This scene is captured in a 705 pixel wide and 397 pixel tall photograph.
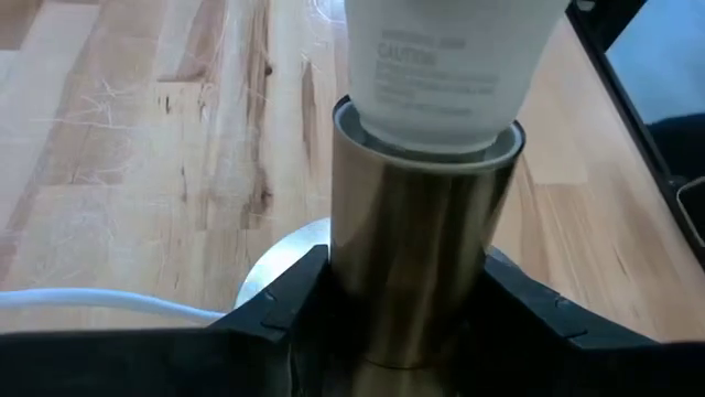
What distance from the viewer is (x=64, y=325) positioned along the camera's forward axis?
171 mm

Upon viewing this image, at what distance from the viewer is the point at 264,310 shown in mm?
67

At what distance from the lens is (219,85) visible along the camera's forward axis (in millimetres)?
252

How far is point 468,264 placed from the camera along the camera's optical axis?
0.245 feet

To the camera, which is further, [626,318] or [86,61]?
[86,61]

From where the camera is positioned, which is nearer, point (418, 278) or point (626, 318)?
point (418, 278)

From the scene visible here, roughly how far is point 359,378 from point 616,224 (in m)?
0.227

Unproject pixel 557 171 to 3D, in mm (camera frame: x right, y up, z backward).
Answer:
(142, 21, -249)

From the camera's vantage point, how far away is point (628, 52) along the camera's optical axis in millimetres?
325

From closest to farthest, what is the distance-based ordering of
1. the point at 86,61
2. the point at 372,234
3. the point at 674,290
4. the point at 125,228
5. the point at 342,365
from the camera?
the point at 372,234 < the point at 342,365 < the point at 125,228 < the point at 674,290 < the point at 86,61

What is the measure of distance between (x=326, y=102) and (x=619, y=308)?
22.7cm

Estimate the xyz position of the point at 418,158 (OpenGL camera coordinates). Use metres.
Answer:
(0.011, 0.007, -0.061)

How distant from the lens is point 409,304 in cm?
7.6

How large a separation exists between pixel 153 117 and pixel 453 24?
0.781ft

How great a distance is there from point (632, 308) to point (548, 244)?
2.30 inches

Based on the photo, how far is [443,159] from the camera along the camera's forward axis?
61 millimetres

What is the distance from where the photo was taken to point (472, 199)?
0.209 feet

